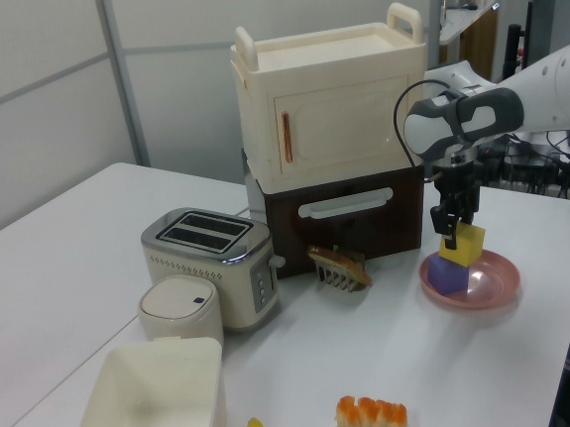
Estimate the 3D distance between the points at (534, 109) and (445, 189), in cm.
35.6
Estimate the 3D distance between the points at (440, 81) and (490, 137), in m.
0.132
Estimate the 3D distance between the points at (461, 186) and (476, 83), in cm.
20.2
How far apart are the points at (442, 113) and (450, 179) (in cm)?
23.0
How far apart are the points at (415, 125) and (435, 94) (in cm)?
12.1
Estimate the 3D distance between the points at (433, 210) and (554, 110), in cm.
39.2
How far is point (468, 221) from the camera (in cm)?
121.1
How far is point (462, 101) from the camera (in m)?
0.876
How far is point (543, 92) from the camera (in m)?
0.772
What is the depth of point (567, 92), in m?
0.733
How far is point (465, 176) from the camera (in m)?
1.118
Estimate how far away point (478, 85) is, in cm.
99.7
